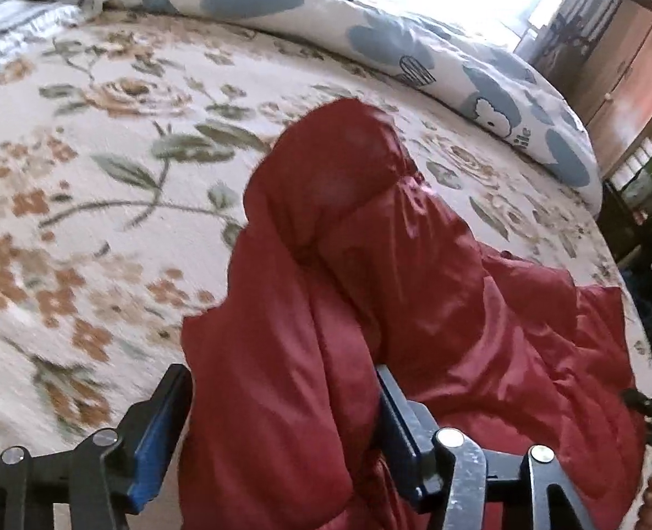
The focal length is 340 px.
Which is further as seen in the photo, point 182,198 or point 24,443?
point 182,198

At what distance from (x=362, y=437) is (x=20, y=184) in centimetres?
33.2

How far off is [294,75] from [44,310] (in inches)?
21.08

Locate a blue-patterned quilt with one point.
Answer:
[294,5]

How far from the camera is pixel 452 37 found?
80.3 centimetres

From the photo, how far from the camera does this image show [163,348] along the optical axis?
7.61 inches

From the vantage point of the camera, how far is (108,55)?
381 mm

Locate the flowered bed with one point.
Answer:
(18, 208)

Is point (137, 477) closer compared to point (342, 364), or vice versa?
point (137, 477)

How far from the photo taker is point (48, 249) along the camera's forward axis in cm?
19.2

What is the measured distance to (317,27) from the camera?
626 mm

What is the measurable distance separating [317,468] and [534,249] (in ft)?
1.912

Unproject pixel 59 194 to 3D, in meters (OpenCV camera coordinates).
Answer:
(-0.225, -0.066, 0.222)

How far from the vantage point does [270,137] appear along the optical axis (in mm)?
381

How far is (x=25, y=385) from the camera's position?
5.21 inches

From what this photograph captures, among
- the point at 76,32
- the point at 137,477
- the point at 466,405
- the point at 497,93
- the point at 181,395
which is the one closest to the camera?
the point at 137,477

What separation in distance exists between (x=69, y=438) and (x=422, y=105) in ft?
2.705

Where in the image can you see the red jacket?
(338, 340)

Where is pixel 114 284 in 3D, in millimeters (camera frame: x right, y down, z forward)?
(-146, 13, 203)

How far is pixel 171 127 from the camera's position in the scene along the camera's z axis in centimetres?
32.5
